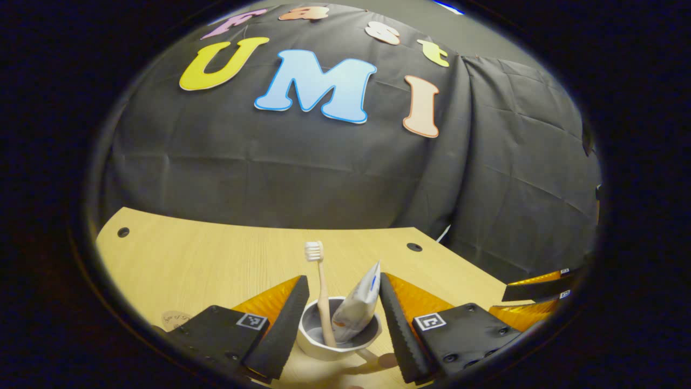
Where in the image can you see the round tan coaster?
(175, 320)

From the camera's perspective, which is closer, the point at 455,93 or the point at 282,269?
the point at 282,269

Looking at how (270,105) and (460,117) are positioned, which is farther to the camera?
(460,117)

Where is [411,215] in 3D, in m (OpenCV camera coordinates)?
(0.329, 0.087, 0.830)

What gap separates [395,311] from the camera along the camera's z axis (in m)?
0.080

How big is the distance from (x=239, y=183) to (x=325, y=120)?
39.4 centimetres

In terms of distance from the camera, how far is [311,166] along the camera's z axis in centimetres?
59.1

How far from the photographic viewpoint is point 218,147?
0.450 m

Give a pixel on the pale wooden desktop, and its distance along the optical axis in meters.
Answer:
(216,259), 0.285 meters

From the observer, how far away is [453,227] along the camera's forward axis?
852 mm

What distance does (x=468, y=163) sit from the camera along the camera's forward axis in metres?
0.755

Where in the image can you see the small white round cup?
(337, 337)

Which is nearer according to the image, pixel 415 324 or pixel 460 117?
pixel 415 324

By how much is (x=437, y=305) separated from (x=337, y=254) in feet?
1.273

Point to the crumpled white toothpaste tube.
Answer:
[359, 308]

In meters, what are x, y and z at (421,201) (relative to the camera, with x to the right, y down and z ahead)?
(0.383, 0.003, 0.815)

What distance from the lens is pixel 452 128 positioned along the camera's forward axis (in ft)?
2.315

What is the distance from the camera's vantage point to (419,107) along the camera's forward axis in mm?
640

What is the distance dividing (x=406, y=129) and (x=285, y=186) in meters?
0.570

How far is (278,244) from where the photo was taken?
42.5 cm

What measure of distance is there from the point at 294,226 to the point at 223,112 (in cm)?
55.8
